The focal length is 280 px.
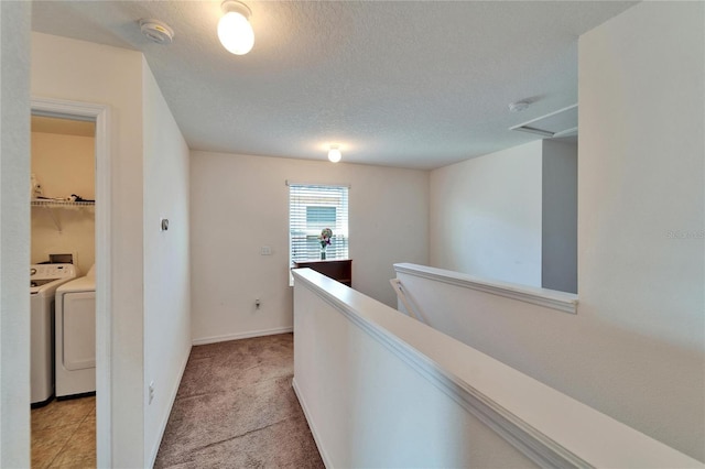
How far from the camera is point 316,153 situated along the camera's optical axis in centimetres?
371

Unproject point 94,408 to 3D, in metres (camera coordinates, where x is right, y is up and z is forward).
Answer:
(-2.08, -1.40, 2.26)

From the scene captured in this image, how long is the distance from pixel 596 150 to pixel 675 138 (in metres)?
0.28

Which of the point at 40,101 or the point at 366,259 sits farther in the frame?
the point at 366,259

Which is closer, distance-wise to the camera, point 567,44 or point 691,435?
point 691,435

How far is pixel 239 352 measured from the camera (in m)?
3.26

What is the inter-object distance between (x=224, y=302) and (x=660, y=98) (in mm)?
4129

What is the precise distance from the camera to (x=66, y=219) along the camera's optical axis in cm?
285

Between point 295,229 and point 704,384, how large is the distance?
3772 millimetres

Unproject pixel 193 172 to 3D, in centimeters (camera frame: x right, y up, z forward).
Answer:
(-198, 77, 350)

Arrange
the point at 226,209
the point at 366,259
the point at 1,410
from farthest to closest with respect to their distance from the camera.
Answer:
the point at 366,259, the point at 226,209, the point at 1,410

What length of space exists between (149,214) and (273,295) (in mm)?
2403

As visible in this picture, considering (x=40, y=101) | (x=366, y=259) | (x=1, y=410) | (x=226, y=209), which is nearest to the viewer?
(x=1, y=410)

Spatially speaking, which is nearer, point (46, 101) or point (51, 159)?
point (46, 101)

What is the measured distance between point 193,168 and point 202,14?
101 inches

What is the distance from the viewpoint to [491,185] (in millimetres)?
3820

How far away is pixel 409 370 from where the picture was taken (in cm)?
94

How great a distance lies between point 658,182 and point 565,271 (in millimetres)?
2557

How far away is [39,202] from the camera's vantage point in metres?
2.58

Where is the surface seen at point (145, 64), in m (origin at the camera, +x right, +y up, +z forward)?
(-1.21, 1.00, 1.65)

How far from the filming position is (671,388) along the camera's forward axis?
3.89ft

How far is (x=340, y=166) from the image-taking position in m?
4.30

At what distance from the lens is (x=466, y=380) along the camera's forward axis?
0.71 metres
